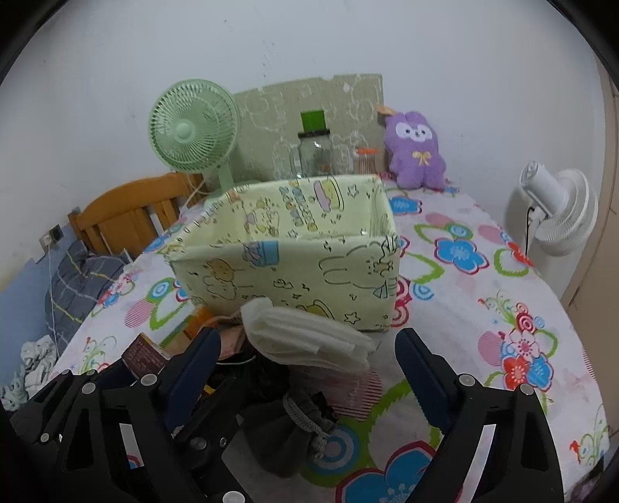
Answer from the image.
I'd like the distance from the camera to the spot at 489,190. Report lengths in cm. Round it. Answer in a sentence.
The z-distance from the camera to the spot at 489,190 is 56 cm.

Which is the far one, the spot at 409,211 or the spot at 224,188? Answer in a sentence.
When the spot at 409,211 and the spot at 224,188 are compared by camera distance, the farther is the spot at 224,188.

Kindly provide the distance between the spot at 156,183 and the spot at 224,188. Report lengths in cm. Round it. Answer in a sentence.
distance from the spot at 156,183 to the spot at 224,188 is roughly 33 cm

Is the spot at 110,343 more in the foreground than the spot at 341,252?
nope

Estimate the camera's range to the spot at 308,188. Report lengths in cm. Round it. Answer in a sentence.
The picture puts the spot at 308,188 at a depth of 28 cm.

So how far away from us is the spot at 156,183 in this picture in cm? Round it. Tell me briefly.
The depth of the spot at 156,183 is 65 cm.

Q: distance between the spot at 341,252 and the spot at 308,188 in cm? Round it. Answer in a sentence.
The actual distance between the spot at 341,252 and the spot at 308,188 is close to 16 cm.

